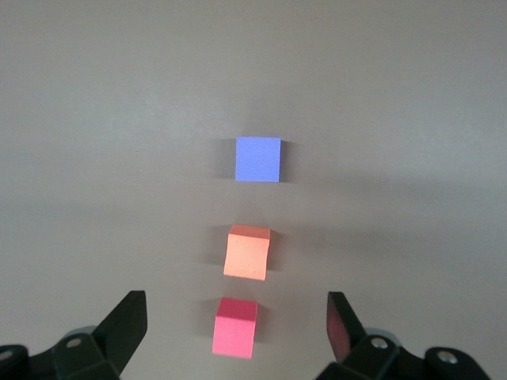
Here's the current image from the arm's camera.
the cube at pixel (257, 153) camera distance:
419 mm
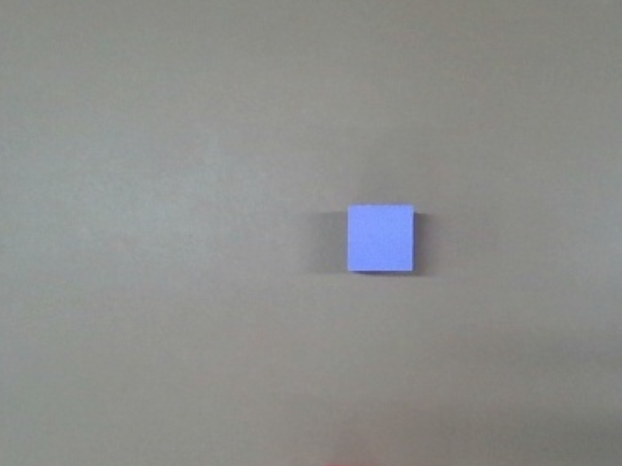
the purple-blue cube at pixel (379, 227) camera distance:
586 mm
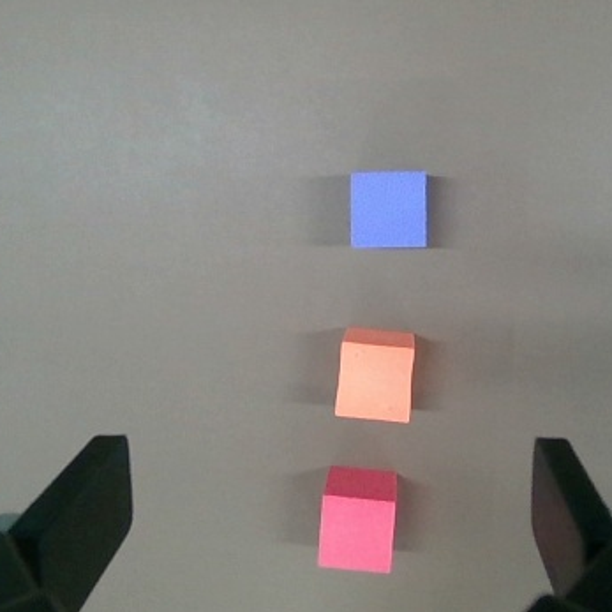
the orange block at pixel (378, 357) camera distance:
551 mm
